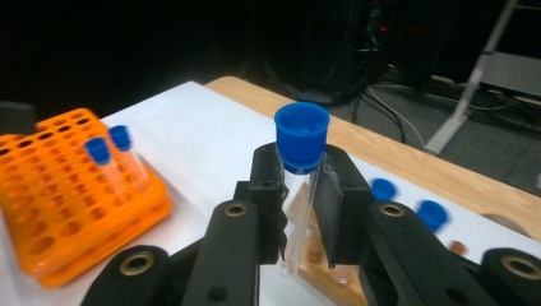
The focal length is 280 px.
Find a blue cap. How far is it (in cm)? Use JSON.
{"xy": [301, 117], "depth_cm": 7.3}
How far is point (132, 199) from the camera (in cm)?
26.4
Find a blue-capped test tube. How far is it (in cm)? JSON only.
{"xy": [130, 162], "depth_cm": 25.4}
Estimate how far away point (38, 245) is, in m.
0.230
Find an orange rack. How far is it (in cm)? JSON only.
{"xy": [70, 222], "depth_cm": 24.4}
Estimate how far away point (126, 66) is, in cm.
106.9
